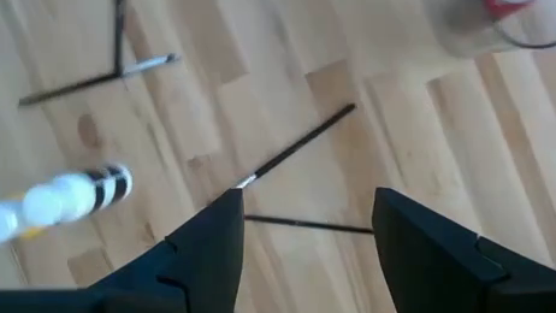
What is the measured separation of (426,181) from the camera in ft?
1.080

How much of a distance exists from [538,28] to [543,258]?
0.192m

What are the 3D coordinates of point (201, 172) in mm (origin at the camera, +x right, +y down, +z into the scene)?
(-68, 14, 342)

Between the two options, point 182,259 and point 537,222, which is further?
point 537,222

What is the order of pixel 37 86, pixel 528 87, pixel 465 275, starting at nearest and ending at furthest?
pixel 465 275, pixel 528 87, pixel 37 86

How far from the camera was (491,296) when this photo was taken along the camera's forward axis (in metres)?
0.057

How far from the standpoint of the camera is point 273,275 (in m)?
0.346

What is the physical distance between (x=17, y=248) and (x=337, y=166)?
306 millimetres

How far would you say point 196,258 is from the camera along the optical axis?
65 millimetres

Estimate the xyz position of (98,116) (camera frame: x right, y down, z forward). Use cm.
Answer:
(-16.2, -3.6, 34.4)

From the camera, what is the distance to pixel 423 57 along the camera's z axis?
0.319m

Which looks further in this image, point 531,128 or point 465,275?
point 531,128

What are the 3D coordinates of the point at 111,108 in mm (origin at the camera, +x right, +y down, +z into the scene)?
(-149, -43, 343)

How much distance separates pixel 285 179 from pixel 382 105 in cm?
10.4

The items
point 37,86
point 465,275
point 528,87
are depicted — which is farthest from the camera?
point 37,86

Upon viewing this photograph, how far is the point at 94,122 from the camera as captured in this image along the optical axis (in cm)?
34.5

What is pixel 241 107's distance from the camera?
1.097 ft

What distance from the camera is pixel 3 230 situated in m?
0.255

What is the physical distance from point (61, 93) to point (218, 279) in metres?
0.336

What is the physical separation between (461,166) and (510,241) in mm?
76

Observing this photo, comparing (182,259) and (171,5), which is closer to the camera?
(182,259)

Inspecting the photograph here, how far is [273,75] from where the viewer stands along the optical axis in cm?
33.0

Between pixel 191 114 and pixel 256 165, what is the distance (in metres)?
0.072
